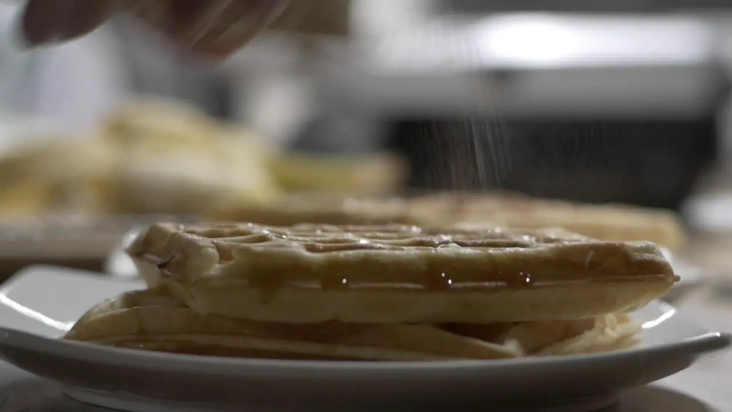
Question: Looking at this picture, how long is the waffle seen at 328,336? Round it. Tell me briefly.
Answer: Best guess, 15 cm.

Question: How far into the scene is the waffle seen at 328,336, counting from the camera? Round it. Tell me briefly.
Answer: Looks like 36 cm.

